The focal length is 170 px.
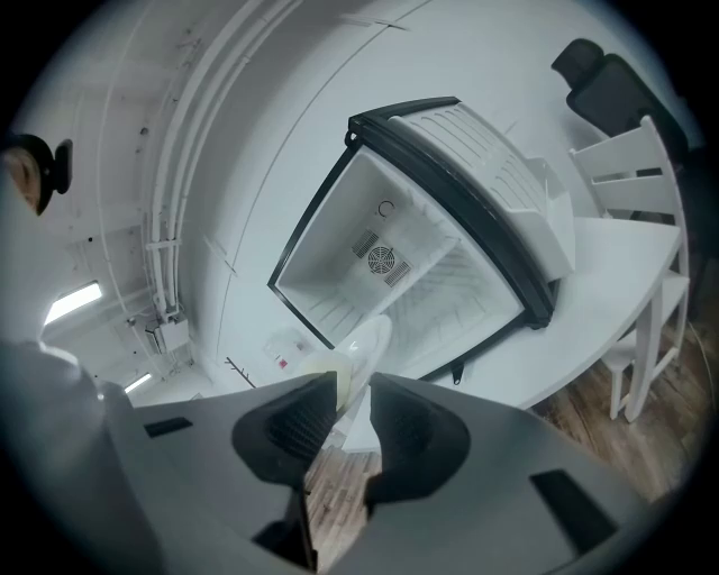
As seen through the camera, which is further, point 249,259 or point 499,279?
point 249,259

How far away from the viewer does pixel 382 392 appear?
96 mm

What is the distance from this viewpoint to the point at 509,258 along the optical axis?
20.5 centimetres

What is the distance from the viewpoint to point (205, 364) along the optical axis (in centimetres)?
285.1

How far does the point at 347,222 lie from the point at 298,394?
43.6 centimetres

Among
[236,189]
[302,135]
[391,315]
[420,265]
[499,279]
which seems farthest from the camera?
[236,189]

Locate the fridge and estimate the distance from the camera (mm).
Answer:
(393, 258), 489 mm

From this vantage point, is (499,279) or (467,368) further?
(467,368)

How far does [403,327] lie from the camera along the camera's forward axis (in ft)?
1.81

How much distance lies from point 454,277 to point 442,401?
0.46m

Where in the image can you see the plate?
(363, 347)

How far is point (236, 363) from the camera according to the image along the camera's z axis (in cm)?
200.4

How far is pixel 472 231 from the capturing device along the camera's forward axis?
0.23m

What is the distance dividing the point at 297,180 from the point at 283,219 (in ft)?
0.95

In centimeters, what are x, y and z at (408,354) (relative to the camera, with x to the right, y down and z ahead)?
(14.9, 19.0, 46.0)

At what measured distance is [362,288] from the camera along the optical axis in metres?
0.56

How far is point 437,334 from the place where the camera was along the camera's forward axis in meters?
0.42

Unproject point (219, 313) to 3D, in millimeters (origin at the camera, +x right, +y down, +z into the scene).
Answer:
(-1754, 323, 1819)

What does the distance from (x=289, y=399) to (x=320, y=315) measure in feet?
1.25
